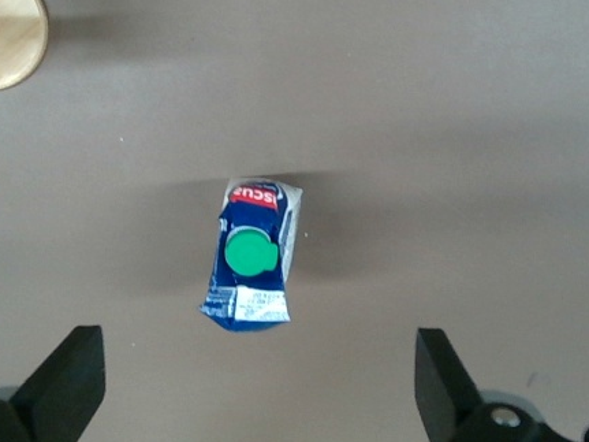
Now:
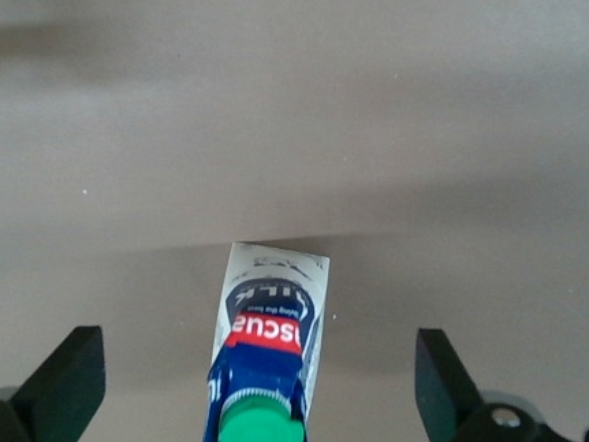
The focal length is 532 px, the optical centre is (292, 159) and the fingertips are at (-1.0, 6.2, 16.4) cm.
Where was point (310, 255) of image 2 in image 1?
[288, 184]
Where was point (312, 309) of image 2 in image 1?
[285, 200]
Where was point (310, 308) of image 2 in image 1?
[284, 198]
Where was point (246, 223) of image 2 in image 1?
[242, 164]
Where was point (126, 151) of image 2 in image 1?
[153, 109]
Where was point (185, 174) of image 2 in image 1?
[196, 126]
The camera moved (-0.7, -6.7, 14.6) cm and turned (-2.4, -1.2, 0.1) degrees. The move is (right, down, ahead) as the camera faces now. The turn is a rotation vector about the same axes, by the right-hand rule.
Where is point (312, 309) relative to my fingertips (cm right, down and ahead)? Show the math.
Match in image 1: (285, 200)
Lens distortion: small
With the camera's turn undone = (285, 200) rotated by (2.4, 1.2, -0.1) degrees = (296, 178)
Disparity in y = 178 − 309 = -131 px
Pixels from centre = 178 − 159 = 19 px
Depth = (focal length × move down − pixels from centre × move ahead) / disparity = (532 × (-6.7) − 19 × 14.6) / (-131) = (-3564.4 − 277.4) / (-131) = -3841.8 / (-131) = 29.3 cm
Right of the camera = (x − centre x) × depth / focal length = (312 − 292) × 29.3 / 532 = 1.1 cm
Down from the camera = (y − centre y) × depth / focal length = (309 − 159) × 29.3 / 532 = 8.3 cm
From the fingertips = (right, down, depth) − fingertips = (1.1, 8.3, 29.3) − (-1.0, 6.2, 16.4) = (2.1, 2.1, 12.9) cm
Is that point where the fingertips would close? no
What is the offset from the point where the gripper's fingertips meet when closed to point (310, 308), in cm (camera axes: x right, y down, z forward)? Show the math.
Match in image 1: (284, 198)
Lens distortion: small
With the camera's turn undone = (284, 198) rotated by (2.4, 1.2, -0.1) degrees = (295, 176)
Disparity in y = 176 − 308 = -132 px
Pixels from centre = 176 − 159 = 17 px
Depth = (focal length × move down − pixels from centre × move ahead) / disparity = (532 × (-6.7) − 17 × 14.6) / (-132) = (-3564.4 − 248.2) / (-132) = -3812.6 / (-132) = 28.9 cm
Right of the camera = (x − centre x) × depth / focal length = (310 − 292) × 28.9 / 532 = 1.0 cm
Down from the camera = (y − centre y) × depth / focal length = (308 − 159) × 28.9 / 532 = 8.1 cm
From the fingertips = (right, down, depth) − fingertips = (1.0, 8.1, 28.9) − (-1.0, 6.2, 16.4) = (2.0, 1.9, 12.5) cm
Is that point where the fingertips would close? no
